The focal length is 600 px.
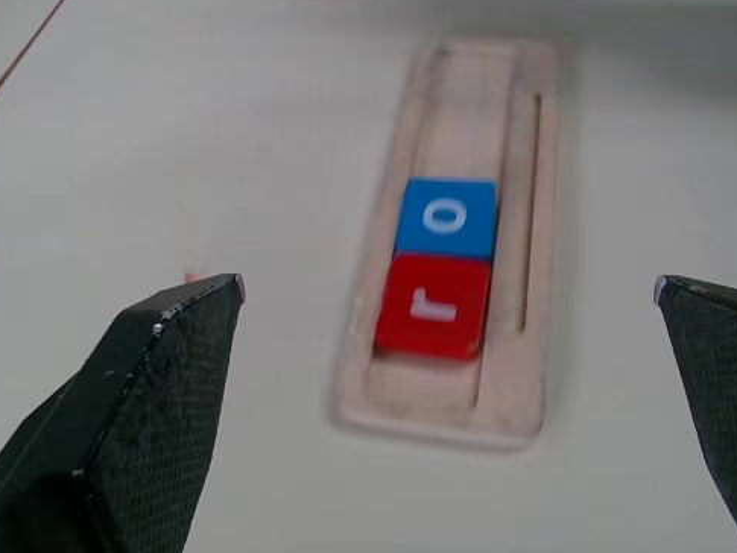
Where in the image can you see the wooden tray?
(473,113)

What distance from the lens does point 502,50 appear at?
239 millimetres

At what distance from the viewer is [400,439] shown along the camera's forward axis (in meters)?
0.16

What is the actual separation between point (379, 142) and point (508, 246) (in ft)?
0.21

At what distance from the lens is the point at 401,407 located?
167mm

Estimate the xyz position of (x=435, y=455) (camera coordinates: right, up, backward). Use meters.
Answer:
(0.018, -0.047, -0.160)

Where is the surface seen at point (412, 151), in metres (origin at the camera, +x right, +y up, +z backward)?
(0.016, 0.045, -0.213)

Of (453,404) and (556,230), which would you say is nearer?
(453,404)

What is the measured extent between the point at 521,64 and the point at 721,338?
0.18m

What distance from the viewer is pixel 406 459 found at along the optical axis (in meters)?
0.16

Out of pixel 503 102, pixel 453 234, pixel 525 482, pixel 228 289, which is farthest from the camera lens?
pixel 503 102

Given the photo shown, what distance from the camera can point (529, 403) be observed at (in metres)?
0.16

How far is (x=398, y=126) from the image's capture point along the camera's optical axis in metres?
0.22

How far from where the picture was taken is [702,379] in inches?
3.38

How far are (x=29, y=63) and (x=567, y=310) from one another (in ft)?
0.82

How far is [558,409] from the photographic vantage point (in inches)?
6.43

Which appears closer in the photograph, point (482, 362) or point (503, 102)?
point (482, 362)

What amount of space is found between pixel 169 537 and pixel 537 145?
0.18m
